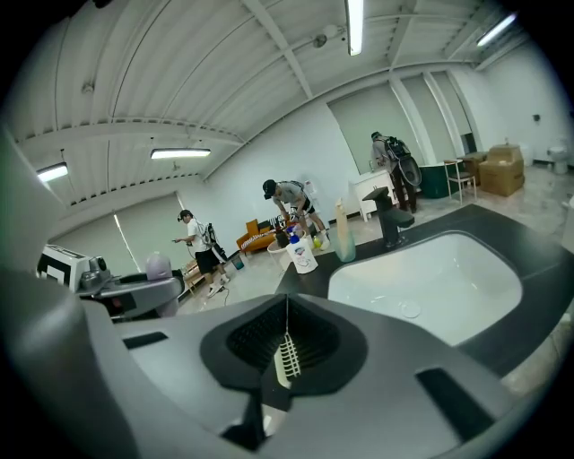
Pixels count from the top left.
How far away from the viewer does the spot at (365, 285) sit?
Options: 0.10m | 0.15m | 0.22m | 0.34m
0.34m
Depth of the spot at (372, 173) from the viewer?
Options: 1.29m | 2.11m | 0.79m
2.11m
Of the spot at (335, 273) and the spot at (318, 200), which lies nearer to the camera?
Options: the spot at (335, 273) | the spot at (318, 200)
the spot at (335, 273)
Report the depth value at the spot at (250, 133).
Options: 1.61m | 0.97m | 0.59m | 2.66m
2.66m
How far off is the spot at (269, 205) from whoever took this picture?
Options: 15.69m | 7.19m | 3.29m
3.29m
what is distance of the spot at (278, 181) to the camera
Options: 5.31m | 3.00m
3.00m
